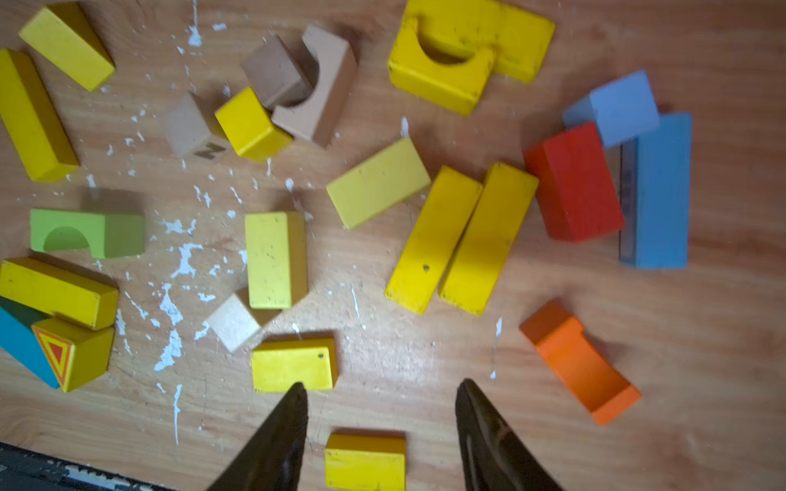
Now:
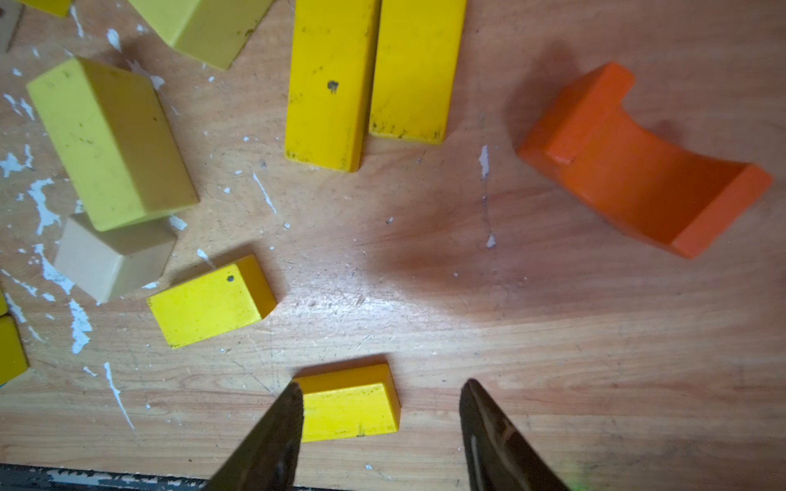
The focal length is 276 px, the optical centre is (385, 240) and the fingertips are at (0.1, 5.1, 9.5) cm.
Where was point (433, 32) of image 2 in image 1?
[488, 261]
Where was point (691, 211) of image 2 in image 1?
[604, 399]
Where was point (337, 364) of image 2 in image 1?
[368, 431]
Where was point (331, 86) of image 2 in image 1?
[425, 267]
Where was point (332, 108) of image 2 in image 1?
[422, 278]
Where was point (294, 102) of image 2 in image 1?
[401, 268]
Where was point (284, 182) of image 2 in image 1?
[371, 300]
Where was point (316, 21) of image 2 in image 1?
[426, 232]
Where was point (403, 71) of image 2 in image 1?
[467, 274]
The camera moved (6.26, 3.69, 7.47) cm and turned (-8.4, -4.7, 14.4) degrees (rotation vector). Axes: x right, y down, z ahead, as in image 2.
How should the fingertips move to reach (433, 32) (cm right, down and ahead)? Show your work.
In image 1: (488, 261)
Lens distortion: small, but non-square pixels can throw off triangulation
Depth by eye: about 9.9 cm
Right of the camera: about 1.7 cm
Down from the camera: about -7.0 cm
Offset = (right, down, depth) - fingertips = (1.7, -7.0, 9.9) - (0.1, 5.1, 9.5) = (1.6, -12.1, 0.4) cm
Between the fingers? no
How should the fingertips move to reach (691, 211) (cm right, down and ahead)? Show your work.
In image 1: (604, 399)
Lens distortion: small, but non-square pixels can throw off triangulation
Depth by eye: about 8.8 cm
Right of the camera = (x - centre x) * depth / focal length = (691 - 385) * 8.8 / 276 = 9.8 cm
Down from the camera = (y - centre y) * depth / focal length = (211 - 240) * 8.8 / 276 = -0.9 cm
Offset = (right, down, depth) - fingertips = (9.8, -0.9, 8.8) - (0.1, 5.1, 9.5) = (9.7, -6.0, -0.7) cm
Between the fingers? no
